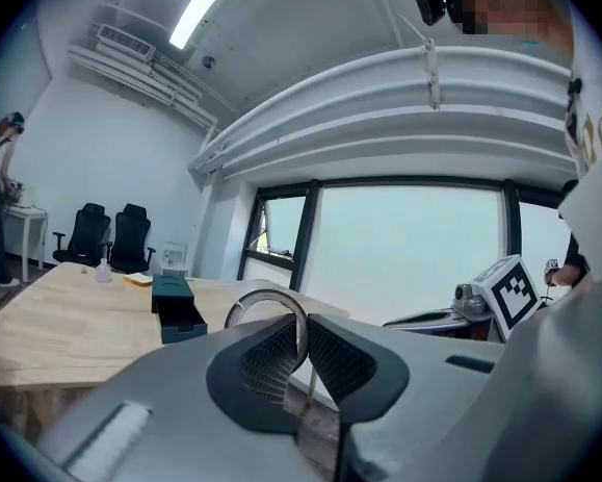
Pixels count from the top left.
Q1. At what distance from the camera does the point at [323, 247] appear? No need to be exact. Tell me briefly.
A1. It's 1.5 metres away.

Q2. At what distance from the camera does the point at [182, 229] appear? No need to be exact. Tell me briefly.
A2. It's 2.3 metres away.

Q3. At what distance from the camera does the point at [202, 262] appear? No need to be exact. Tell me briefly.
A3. It's 2.3 metres away.

